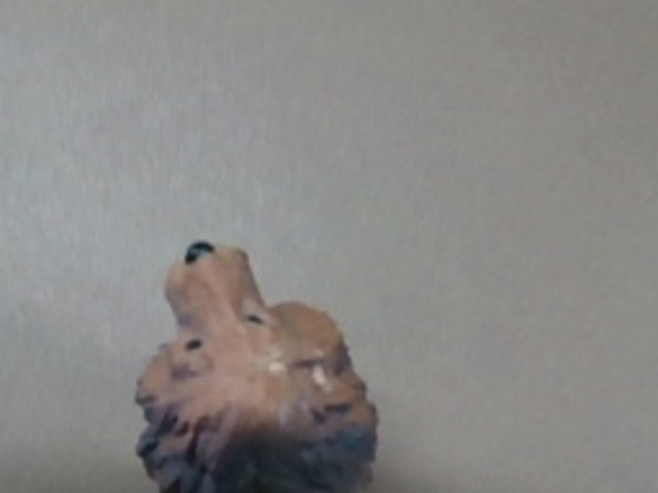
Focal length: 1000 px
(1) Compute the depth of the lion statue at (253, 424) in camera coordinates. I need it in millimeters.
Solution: It's roughly 116 mm from the lens.
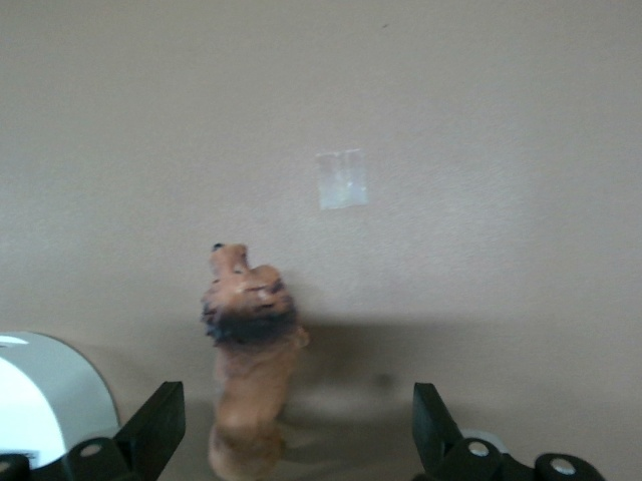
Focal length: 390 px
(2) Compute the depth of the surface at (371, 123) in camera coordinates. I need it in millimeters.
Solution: It's roughly 200 mm from the lens.
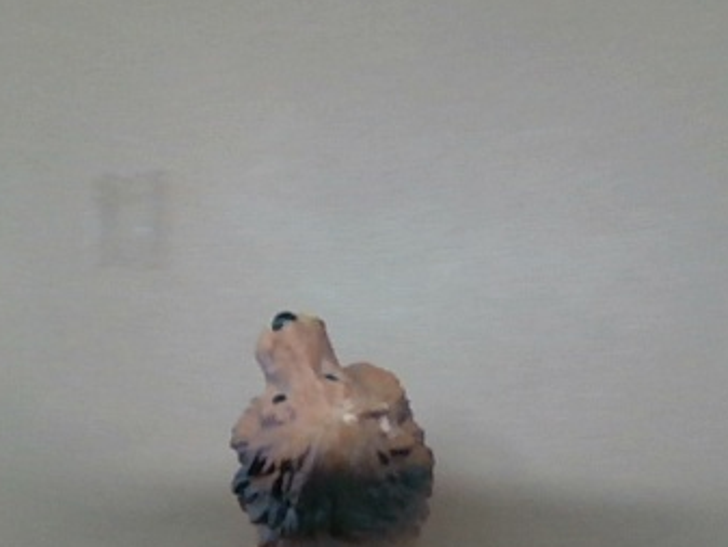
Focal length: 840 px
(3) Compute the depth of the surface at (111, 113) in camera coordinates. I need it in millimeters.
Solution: It's roughly 255 mm from the lens.
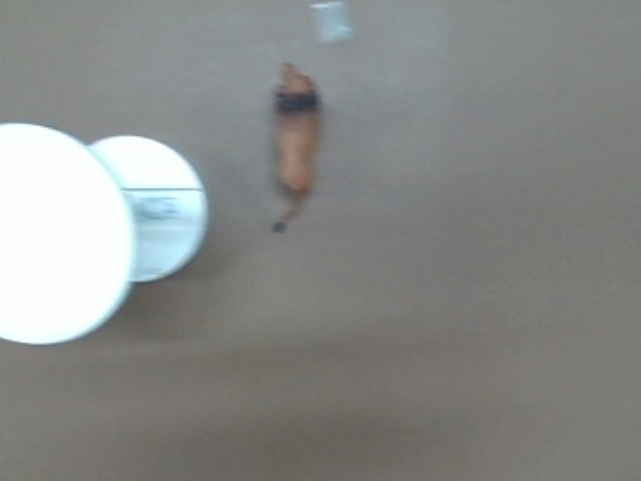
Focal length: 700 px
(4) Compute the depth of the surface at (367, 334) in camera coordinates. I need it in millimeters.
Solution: It's roughly 611 mm from the lens.
